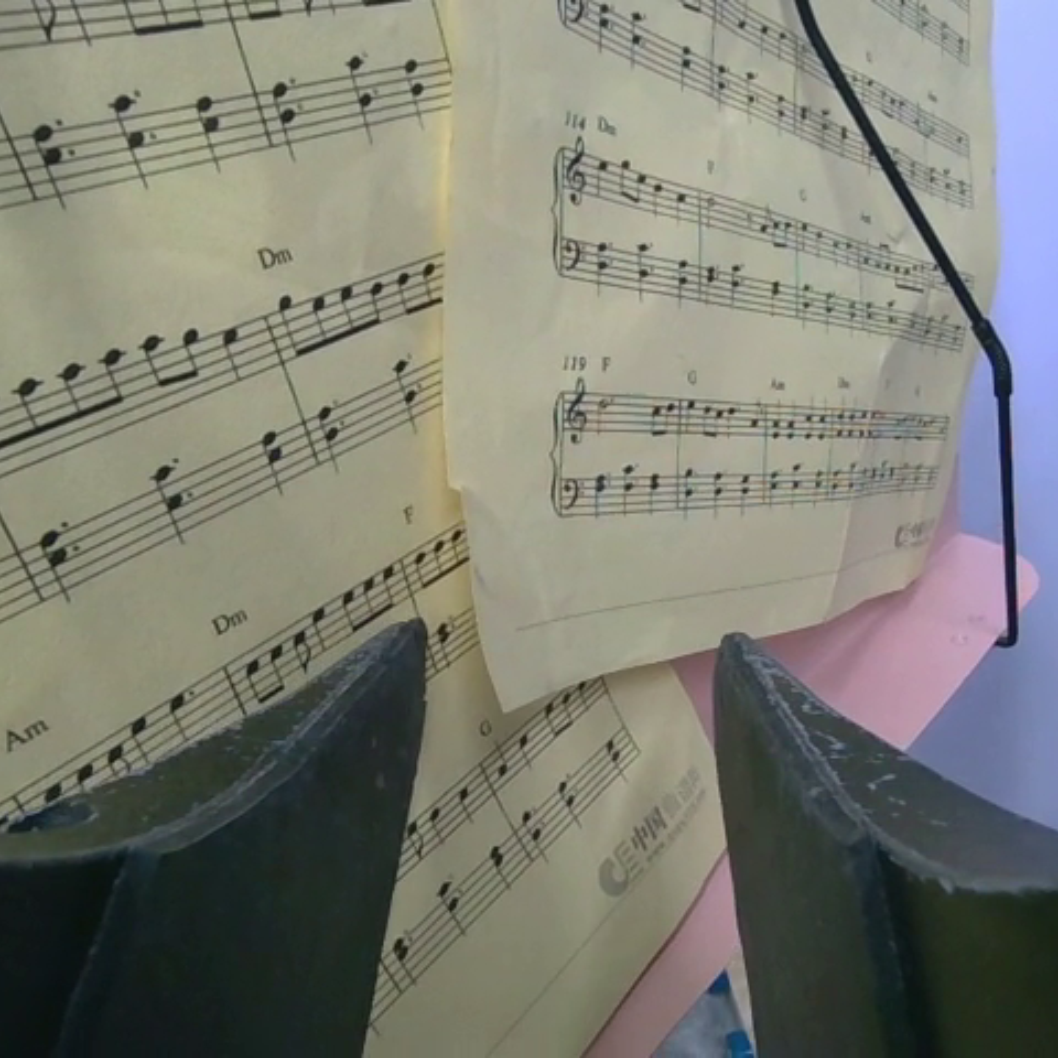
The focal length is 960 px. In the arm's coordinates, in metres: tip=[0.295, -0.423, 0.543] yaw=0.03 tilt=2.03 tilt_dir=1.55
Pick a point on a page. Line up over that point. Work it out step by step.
Page: pixel (708, 336)
Spot straight below the gripper: (605, 974)
Offset right in the image ≈ 0.029 m
Offset up in the image ≈ 0.065 m
Image right, in the arm's axes = (cos(yaw), sin(yaw)) = (cos(0.03), sin(0.03)) = (1.000, 0.030)
Image up, in the arm's axes = (-sin(yaw), cos(yaw)) = (-0.030, 1.000)
Move = offset right × image right + offset up × image up = 0.029 × (1.000, 0.030) + 0.065 × (-0.030, 1.000) = (0.027, 0.066) m
Goal = tip + move = (0.295, -0.423) + (0.027, 0.066) = (0.322, -0.357) m
Length of the move = √(0.027² + 0.066²) = 0.071 m
Lined up before moving (within 0.02 m)? 0.071 ≥ 0.02, so no
